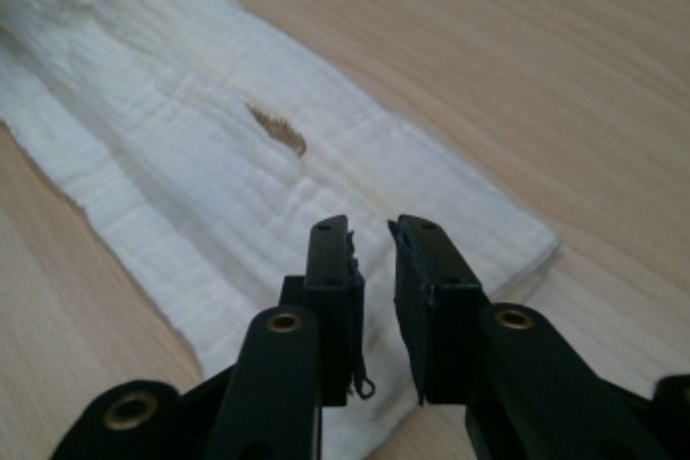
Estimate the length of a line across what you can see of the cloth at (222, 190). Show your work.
Physical size ≈ 12.9 cm
Endpoints: (148, 290), (320, 60)
Size in the image = sqrt((320 - 148)^2 + (290 - 60)^2) = 287 px
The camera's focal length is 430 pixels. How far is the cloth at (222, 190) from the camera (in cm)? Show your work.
Depth = focal length * physical size / size in the image = 430 * 12.9 / 287 = 19.3 cm
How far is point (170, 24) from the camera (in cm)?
22.6
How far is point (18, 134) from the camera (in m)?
0.204
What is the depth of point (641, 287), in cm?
15.4
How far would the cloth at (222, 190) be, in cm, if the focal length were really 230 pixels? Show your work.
Depth = focal length * physical size / size in the image = 230 * 12.9 / 287 = 10.3 cm
